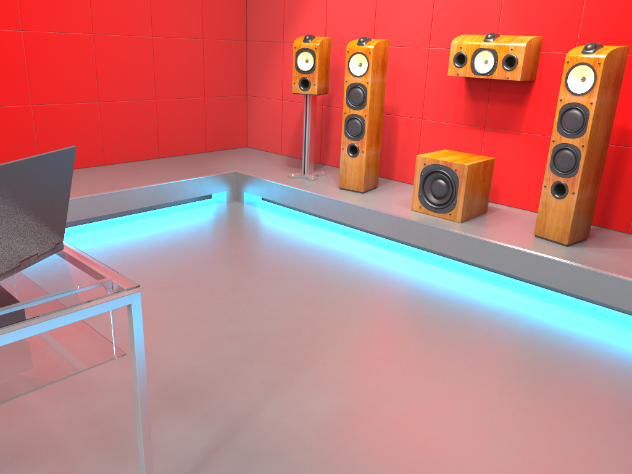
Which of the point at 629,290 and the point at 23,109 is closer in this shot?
the point at 629,290

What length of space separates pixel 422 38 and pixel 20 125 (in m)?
2.94

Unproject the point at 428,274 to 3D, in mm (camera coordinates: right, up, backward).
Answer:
(651, -221, -3183)

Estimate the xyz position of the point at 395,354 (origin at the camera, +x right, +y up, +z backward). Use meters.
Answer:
(0.34, -0.50, -2.34)

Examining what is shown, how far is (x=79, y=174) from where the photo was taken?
13.5 feet

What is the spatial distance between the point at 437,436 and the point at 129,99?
370 cm

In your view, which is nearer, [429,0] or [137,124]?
[429,0]

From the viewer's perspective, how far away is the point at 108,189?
12.3 ft

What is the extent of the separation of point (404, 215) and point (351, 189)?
62cm

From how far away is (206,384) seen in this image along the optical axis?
2075mm

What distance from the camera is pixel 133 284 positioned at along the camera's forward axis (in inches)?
50.0

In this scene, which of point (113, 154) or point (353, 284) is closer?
point (353, 284)

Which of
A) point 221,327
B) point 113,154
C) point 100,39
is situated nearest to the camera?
point 221,327

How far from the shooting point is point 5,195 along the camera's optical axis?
3.81ft

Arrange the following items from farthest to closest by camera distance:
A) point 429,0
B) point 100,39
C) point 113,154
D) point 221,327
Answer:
point 113,154 > point 100,39 > point 429,0 > point 221,327

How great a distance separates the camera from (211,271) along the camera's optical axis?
3.11m

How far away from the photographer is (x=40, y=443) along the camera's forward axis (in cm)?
174

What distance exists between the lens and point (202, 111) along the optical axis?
4.99 meters

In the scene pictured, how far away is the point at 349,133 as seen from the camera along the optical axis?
384 cm

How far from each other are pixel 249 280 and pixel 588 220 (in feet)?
6.27

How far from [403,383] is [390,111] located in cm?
260

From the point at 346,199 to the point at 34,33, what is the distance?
8.08 ft

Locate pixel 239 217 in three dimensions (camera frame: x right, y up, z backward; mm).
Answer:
(-569, 145, -4087)
